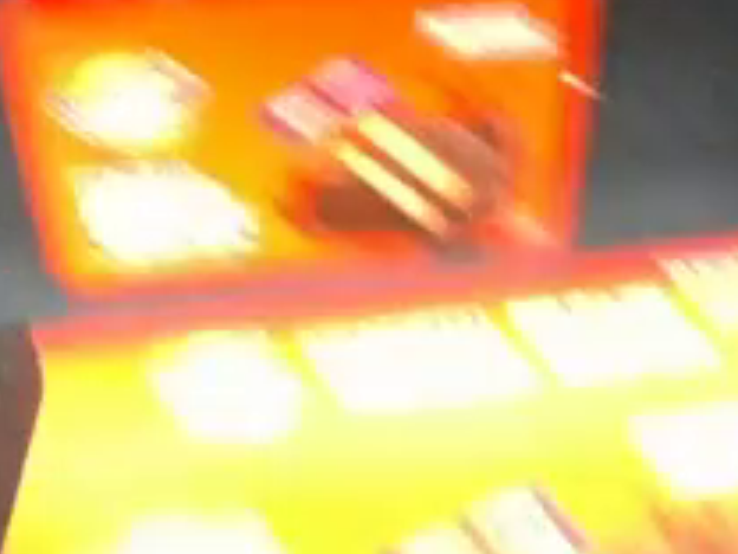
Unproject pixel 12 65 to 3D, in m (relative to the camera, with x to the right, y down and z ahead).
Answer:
(-0.117, -0.068, 0.392)

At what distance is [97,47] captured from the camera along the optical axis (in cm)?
39.3

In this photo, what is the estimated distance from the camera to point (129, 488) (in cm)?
21.9

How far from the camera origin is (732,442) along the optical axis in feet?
0.783

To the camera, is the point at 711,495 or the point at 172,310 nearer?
the point at 711,495

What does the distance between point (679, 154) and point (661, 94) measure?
0.026 m

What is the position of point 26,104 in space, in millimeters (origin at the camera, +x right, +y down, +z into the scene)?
(-114, -57, 399)

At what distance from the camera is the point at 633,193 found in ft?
1.554

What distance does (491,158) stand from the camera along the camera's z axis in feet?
1.458

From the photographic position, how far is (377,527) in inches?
9.35

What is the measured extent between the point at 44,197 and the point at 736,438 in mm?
271

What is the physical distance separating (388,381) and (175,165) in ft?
0.708

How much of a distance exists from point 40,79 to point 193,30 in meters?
0.053

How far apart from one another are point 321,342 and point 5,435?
0.126 metres

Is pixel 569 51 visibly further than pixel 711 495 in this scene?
Yes

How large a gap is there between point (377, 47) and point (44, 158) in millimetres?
122

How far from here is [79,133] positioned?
0.409 metres

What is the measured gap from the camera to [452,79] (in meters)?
0.425

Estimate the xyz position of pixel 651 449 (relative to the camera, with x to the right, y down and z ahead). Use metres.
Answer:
(0.059, 0.036, 0.236)

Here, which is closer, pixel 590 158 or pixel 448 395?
pixel 448 395

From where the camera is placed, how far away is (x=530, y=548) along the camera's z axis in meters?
0.252
